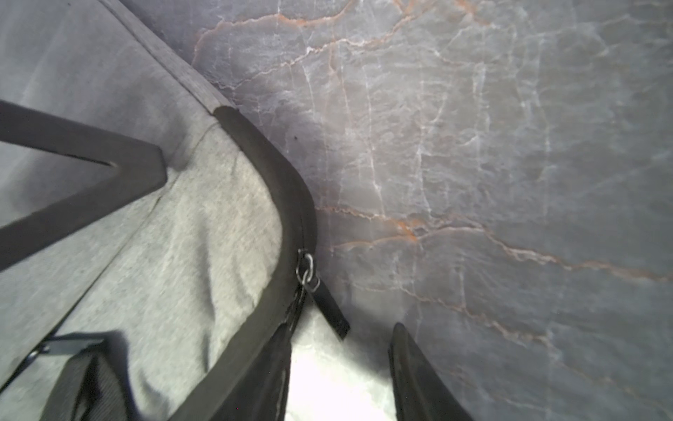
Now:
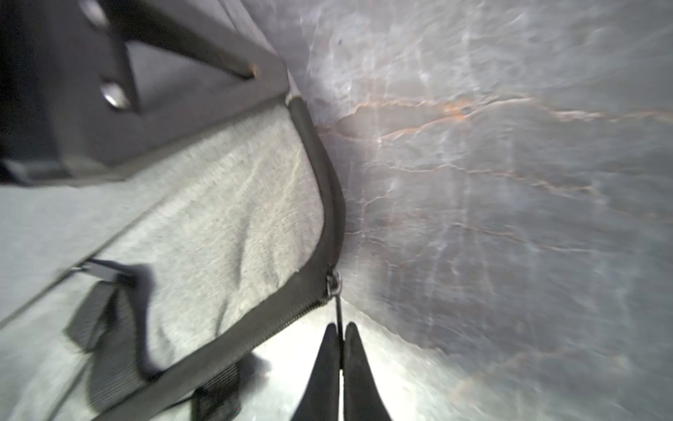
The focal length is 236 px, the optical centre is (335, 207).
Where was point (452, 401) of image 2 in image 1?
out of view
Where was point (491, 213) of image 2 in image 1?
[443, 349]
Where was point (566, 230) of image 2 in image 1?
[520, 382]
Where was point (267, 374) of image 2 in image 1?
out of view
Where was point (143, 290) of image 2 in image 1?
moved
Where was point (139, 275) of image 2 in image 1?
moved
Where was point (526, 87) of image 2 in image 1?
[479, 216]
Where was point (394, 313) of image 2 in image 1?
out of view
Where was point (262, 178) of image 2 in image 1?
moved
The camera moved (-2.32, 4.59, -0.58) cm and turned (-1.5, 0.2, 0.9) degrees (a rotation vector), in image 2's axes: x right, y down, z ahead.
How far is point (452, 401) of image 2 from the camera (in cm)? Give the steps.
Match in image 1: out of view, so can't triangulate
Estimated depth ≈ 10.0 cm
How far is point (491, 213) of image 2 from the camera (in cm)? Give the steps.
Match in image 1: (443, 349)
Lens distortion: small, but non-square pixels can throw off triangulation
Estimated depth ≈ 9.9 cm
